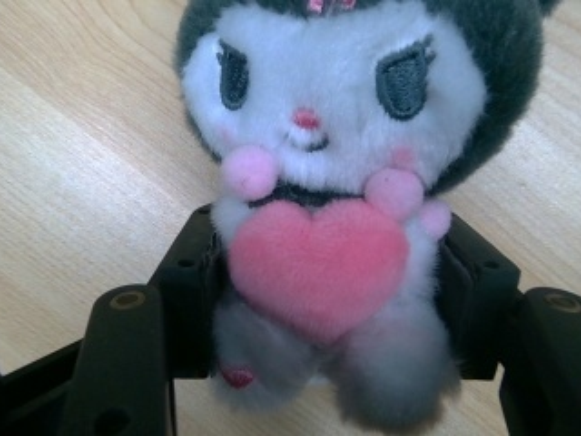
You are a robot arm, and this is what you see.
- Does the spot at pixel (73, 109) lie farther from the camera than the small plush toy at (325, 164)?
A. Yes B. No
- A
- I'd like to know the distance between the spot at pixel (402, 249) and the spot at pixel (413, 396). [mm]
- 27mm
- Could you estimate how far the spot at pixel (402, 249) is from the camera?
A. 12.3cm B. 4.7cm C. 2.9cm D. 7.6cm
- D
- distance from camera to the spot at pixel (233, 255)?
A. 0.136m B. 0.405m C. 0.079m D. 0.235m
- C
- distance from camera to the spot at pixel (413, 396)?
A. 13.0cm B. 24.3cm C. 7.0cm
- C
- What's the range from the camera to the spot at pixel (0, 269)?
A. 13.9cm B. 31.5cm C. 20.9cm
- A
